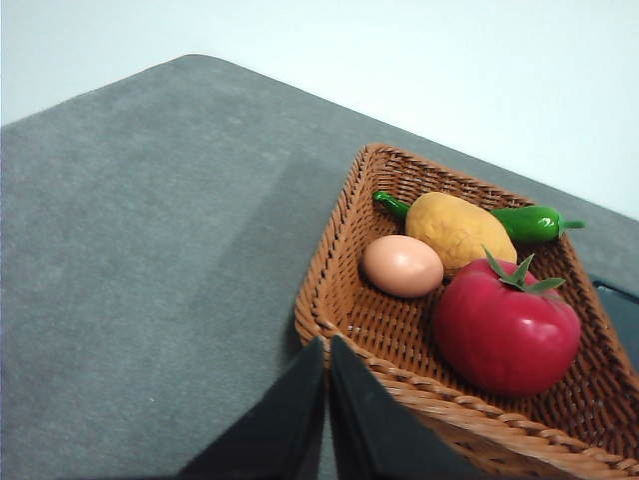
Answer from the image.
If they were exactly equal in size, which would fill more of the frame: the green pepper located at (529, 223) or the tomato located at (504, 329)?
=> the tomato
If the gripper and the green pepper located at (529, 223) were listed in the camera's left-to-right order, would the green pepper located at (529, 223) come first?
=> no
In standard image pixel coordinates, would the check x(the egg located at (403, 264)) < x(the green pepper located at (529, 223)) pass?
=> yes
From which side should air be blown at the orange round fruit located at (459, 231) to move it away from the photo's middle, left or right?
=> left
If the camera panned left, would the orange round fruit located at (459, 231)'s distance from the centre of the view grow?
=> yes
